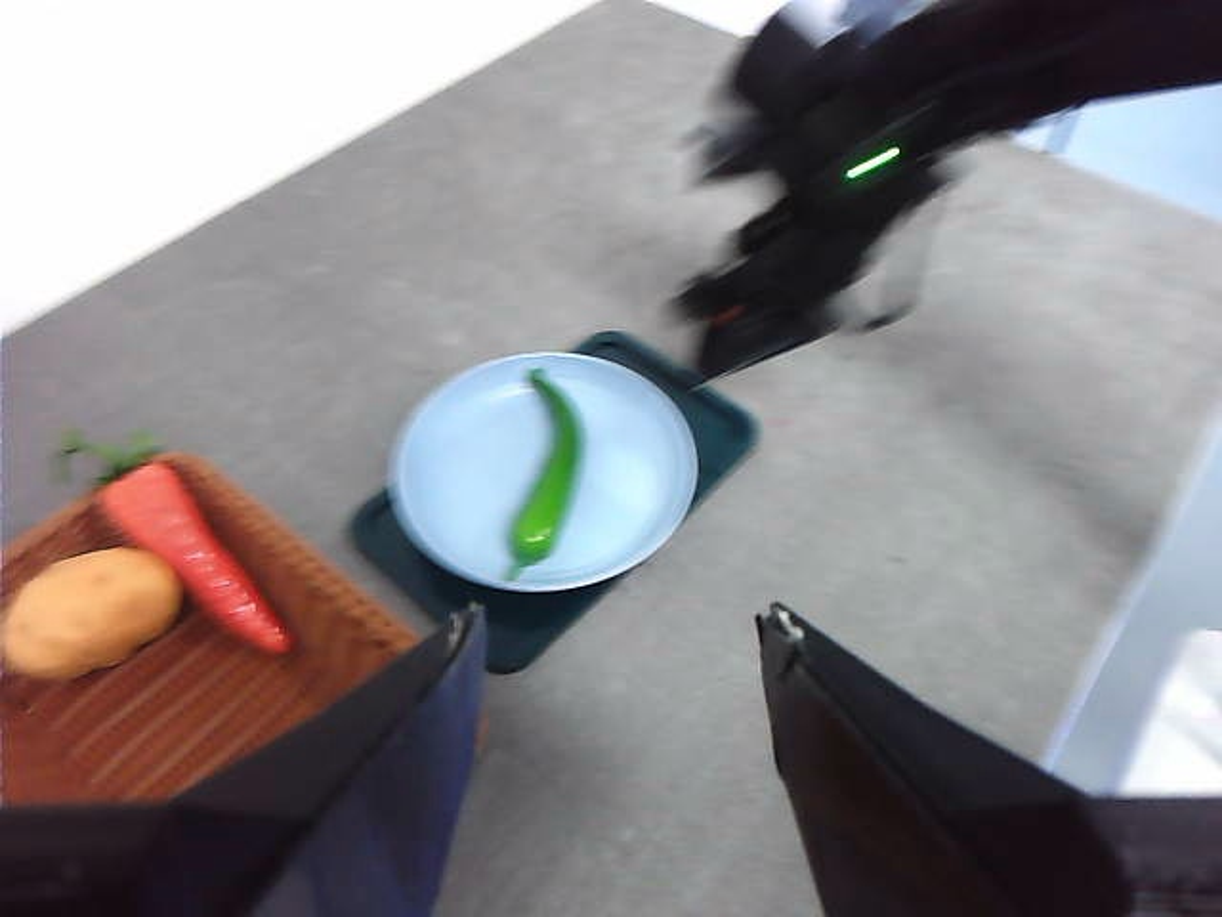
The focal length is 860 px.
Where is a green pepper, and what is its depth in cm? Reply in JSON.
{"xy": [537, 526], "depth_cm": 55.5}
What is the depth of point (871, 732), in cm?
9.1
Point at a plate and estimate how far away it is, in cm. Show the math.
Location: (468, 457)
Edges: (390, 472), (695, 472)
Size in the image = 695 - 390 = 305 px
Physical size ≈ 20.7 cm
Depth = focal length * physical size / size in the image = 860 * 20.7 / 305 = 58.4 cm
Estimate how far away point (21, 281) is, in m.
0.679
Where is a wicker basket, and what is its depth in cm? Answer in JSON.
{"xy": [142, 726], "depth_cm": 48.5}
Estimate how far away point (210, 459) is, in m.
0.616
